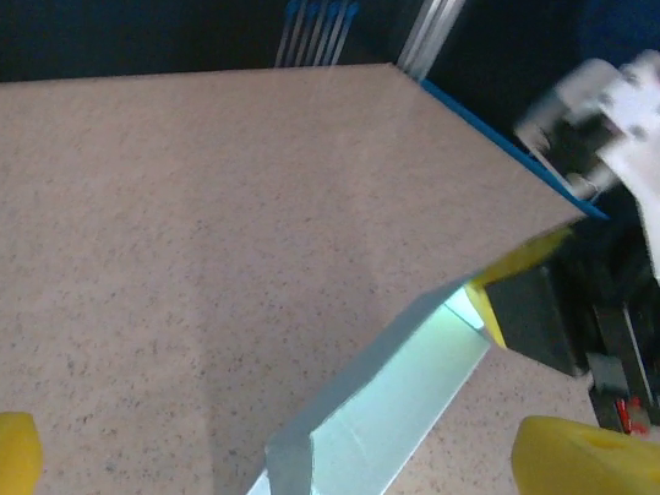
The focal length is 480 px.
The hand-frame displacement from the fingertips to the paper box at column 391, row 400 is 5.4 cm to the right, 8.3 cm down and 10.1 cm forward.
